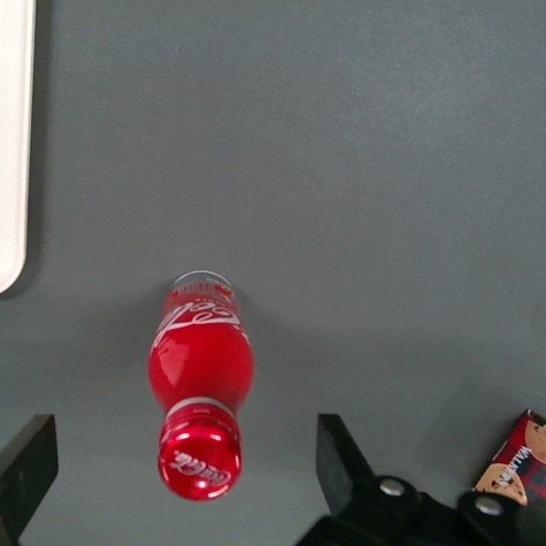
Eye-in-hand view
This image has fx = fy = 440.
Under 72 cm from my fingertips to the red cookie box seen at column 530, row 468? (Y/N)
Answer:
Y
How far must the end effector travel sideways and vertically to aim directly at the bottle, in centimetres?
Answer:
right by 0.6 cm; up by 1.1 cm
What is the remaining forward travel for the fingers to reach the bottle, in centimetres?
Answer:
3.4 cm
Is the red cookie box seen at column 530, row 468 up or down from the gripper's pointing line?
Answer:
down
